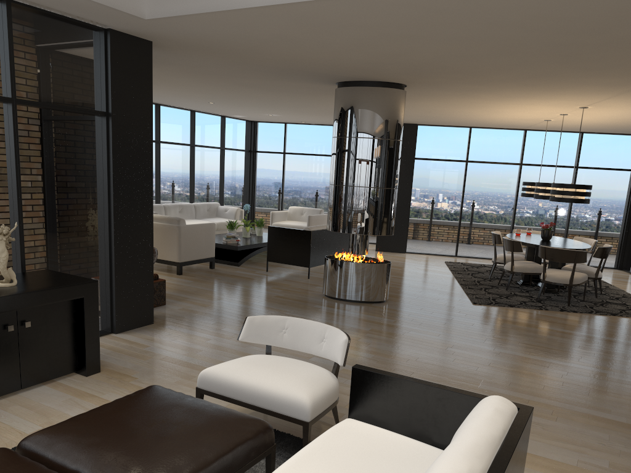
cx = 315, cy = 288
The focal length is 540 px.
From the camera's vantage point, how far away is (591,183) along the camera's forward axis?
11189 millimetres

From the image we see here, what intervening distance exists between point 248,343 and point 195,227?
11.9ft

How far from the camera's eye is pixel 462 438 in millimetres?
1821

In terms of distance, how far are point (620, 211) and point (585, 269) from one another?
154 inches

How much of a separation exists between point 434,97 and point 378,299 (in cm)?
295

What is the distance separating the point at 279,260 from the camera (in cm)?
869

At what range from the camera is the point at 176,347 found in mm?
4969

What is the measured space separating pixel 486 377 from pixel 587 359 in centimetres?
134

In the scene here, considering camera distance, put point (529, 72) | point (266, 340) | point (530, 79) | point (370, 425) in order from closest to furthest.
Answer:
point (370, 425) → point (266, 340) → point (529, 72) → point (530, 79)

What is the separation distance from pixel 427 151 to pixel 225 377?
9.47 meters

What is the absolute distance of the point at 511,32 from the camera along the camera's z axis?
4.07 meters

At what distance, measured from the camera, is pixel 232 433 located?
97.1 inches

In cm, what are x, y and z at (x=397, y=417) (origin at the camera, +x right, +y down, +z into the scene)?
(37, 59, 250)

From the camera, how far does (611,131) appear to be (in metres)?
10.6

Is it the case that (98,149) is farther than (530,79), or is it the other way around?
(530,79)

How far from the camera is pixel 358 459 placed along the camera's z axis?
2.20m

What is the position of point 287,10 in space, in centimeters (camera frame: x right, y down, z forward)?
(-20, -196, 384)

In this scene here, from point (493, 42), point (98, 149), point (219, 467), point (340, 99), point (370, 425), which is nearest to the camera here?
point (219, 467)

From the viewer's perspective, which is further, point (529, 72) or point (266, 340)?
point (529, 72)

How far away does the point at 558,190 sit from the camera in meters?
7.73

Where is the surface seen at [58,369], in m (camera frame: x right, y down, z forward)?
(-1.91, 0.60, 4.04)

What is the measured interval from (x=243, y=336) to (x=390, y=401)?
1.39 meters

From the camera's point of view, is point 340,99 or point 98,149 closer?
point 98,149
